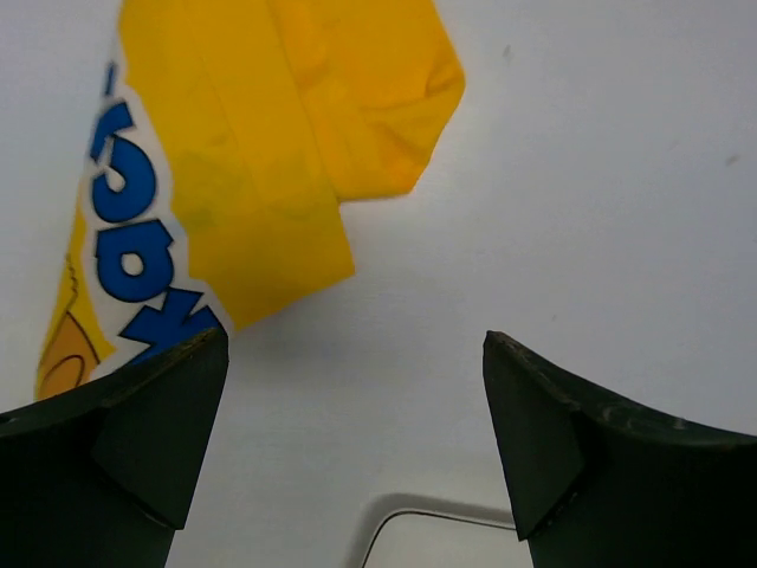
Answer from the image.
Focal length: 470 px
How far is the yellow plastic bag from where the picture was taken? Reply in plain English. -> I'd say 26.6 cm.
